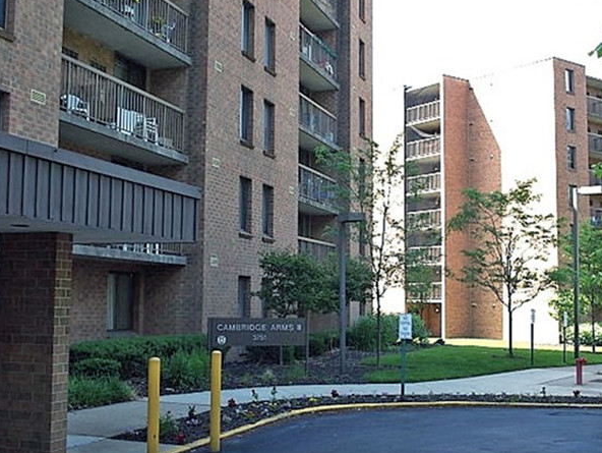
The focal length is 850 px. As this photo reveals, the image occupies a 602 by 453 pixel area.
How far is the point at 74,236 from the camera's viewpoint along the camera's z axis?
1022 centimetres

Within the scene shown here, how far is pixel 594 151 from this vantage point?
54.6 m

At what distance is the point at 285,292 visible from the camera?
2342 cm

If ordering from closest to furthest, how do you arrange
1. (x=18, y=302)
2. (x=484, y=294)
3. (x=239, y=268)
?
(x=18, y=302)
(x=239, y=268)
(x=484, y=294)

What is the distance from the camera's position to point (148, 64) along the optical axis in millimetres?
24166

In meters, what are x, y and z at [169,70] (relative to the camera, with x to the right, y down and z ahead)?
(-3.80, -4.49, 24.42)

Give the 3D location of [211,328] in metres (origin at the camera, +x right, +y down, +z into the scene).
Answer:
(-1.91, 2.16, 18.01)

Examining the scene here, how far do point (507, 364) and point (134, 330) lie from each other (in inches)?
460

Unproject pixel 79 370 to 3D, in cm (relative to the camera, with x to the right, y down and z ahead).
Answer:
(-424, 275, 1626)

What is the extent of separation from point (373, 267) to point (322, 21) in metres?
15.5

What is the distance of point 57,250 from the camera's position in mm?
9421

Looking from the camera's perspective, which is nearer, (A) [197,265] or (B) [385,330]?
(A) [197,265]

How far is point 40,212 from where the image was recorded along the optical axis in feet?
25.4

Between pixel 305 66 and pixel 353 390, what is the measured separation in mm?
18139

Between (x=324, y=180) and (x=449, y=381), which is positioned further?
(x=324, y=180)

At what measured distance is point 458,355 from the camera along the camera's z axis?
2970 cm

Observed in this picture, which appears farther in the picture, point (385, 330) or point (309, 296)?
point (385, 330)

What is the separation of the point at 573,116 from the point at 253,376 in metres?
38.9

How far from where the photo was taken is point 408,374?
21.8m

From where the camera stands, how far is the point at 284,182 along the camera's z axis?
2945 cm

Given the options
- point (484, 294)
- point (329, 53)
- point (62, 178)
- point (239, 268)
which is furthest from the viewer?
point (484, 294)

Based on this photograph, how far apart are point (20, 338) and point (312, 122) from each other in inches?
983

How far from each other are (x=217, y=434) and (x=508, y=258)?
21211mm
